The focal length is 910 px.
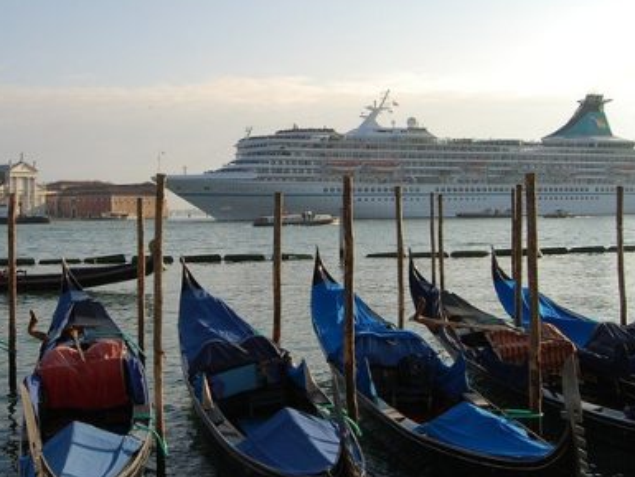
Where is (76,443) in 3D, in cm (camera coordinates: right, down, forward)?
(-138, 118, 512)

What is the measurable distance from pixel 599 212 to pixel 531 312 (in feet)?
188

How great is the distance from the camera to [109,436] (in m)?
5.44

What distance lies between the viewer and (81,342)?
823 centimetres

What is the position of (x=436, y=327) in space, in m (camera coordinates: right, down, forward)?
(1.26, 0.96, 10.04)

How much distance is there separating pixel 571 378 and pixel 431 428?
1.43 m

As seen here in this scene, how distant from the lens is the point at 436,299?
10652 millimetres

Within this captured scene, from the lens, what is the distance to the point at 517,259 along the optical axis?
863cm

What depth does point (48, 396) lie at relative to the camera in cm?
645

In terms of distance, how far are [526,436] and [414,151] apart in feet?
165

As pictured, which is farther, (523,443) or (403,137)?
(403,137)

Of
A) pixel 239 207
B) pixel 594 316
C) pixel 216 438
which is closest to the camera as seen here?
pixel 216 438

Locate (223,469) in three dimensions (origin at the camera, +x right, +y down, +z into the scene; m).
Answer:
(-0.64, 1.58, 6.19)

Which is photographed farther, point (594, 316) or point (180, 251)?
point (180, 251)

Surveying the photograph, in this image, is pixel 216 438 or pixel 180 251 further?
pixel 180 251

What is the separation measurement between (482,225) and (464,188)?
22.6ft

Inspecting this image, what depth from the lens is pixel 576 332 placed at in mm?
9482

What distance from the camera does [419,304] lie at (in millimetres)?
11153

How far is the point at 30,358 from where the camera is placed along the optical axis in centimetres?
1038

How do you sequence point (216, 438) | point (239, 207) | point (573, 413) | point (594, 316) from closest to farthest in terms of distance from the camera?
point (573, 413)
point (216, 438)
point (594, 316)
point (239, 207)

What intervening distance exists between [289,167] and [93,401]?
4624 centimetres

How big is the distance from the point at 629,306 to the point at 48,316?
9.72 metres

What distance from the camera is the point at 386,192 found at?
55.0 m
